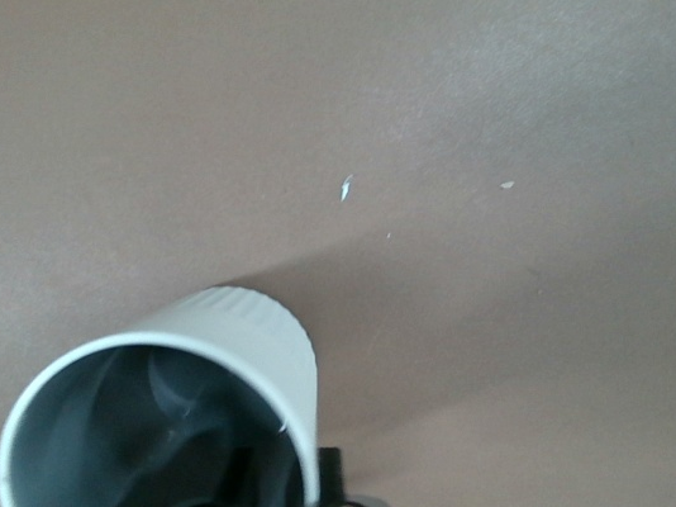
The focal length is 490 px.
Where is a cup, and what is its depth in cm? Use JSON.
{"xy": [131, 427], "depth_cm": 18.1}
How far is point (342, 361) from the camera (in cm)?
21.4
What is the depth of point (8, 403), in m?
0.22
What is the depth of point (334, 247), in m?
0.21
